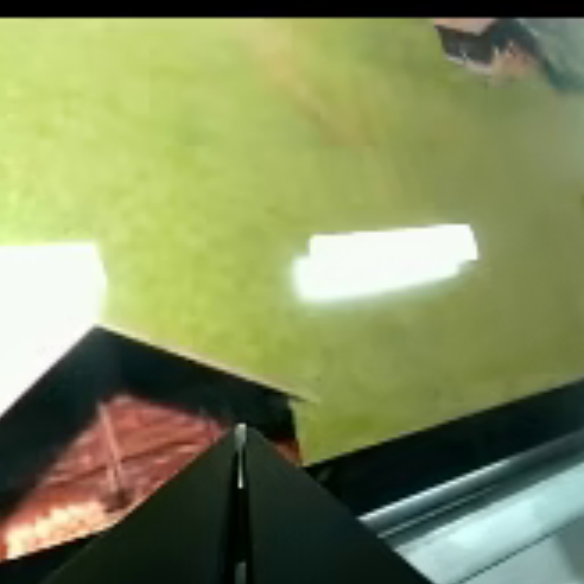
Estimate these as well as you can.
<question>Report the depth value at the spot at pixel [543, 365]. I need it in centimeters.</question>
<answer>73.6 centimeters</answer>
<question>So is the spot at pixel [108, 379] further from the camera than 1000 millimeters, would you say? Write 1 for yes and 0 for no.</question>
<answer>0</answer>
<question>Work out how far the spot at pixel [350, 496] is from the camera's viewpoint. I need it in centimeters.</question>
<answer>54.3 centimeters</answer>
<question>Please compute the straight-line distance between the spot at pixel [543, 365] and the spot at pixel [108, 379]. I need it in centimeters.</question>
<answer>42.6 centimeters</answer>
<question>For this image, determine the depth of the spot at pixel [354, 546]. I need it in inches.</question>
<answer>4.9 inches</answer>
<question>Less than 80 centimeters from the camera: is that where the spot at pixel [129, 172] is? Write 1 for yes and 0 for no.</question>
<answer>1</answer>
